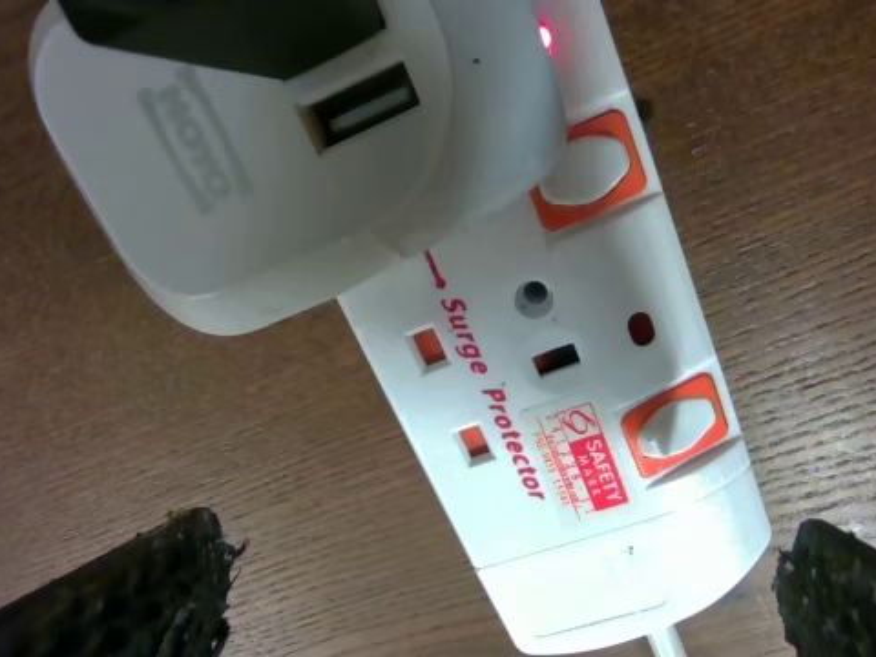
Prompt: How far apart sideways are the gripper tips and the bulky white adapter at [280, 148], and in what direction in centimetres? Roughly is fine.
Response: 3 cm to the left.

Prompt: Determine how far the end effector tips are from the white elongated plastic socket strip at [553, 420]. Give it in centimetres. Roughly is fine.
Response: Something like 3 cm.

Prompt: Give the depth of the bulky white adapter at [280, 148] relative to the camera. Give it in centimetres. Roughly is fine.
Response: That's 7 cm.

